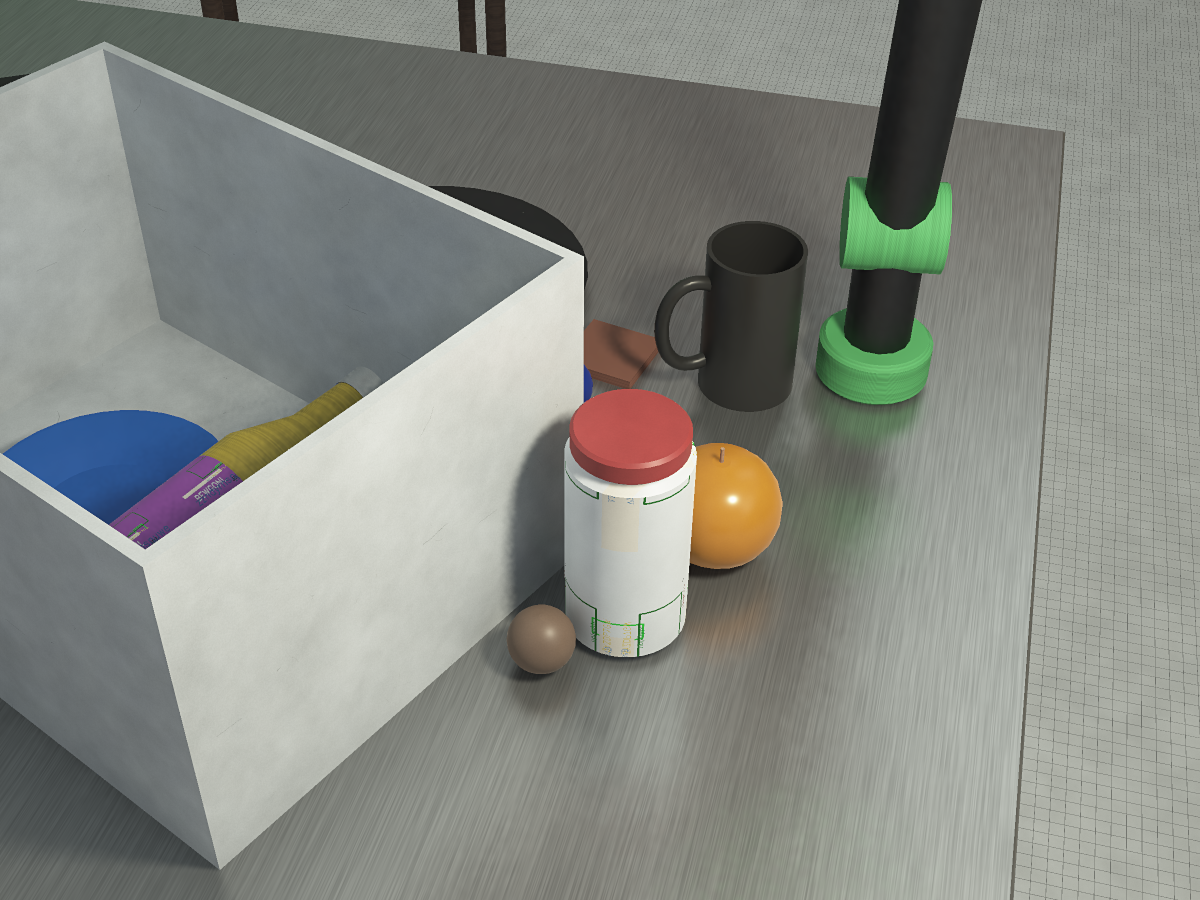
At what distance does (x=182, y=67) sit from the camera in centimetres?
146.2

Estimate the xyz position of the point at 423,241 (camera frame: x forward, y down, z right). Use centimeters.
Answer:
(90.7, -12.1, -10.3)

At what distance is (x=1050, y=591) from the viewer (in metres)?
1.845

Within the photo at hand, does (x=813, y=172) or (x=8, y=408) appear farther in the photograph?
(x=813, y=172)

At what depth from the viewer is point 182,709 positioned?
720mm

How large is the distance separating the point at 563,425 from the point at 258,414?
0.912 ft

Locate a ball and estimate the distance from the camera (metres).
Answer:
(541, 639), 0.878 metres

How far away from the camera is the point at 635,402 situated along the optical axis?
2.800 feet

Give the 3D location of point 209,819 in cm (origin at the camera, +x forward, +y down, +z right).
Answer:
(77.5, 18.4, -19.4)

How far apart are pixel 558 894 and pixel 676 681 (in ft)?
0.512

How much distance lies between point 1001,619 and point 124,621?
515mm

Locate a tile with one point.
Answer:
(617, 353)

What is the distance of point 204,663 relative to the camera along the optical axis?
2.360 feet

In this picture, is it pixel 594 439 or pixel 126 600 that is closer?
pixel 126 600

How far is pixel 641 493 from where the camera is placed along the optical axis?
82.5 cm

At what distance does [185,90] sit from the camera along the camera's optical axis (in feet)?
3.212

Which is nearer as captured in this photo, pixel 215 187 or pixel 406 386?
pixel 406 386

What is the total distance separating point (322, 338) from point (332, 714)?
0.298 m

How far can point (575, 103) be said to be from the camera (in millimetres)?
1418
